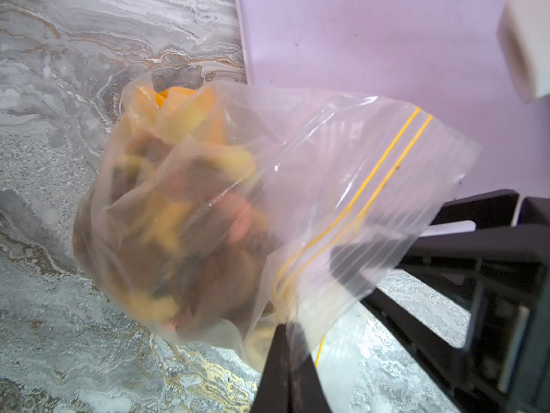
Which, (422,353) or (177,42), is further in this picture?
(177,42)

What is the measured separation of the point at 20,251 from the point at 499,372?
0.286 metres

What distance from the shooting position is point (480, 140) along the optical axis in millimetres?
191

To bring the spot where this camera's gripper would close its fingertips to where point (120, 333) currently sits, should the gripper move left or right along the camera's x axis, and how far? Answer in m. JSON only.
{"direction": "left", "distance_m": 0.123}

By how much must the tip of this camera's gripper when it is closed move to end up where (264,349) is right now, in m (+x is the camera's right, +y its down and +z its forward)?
(-0.012, 0.028, 0.039)

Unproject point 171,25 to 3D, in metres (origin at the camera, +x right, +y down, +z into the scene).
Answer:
(-0.085, -0.140, 0.195)

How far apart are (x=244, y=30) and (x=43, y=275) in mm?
237

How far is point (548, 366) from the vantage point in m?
0.057

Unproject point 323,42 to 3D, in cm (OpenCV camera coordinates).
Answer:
(4.2, -13.0, 19.2)

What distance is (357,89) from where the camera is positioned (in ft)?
0.626

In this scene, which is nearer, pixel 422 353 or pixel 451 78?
pixel 422 353

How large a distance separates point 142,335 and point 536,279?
0.227 meters

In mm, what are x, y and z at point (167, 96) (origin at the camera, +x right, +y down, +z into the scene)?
(-84, -81, 187)

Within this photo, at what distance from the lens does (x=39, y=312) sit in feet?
0.609

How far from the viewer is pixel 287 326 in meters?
0.091

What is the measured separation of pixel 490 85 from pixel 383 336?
0.227 metres

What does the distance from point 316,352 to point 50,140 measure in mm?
261

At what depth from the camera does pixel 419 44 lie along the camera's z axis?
193 millimetres

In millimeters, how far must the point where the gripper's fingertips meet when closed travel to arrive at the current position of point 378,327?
131

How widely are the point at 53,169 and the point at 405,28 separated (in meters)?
0.309

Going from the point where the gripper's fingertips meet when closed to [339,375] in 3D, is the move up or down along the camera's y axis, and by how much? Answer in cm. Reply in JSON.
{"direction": "down", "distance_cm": 7.9}

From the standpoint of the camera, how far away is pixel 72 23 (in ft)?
0.635

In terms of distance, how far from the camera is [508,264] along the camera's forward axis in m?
0.065

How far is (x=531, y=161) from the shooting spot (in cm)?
19.1

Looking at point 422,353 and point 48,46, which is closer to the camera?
point 422,353
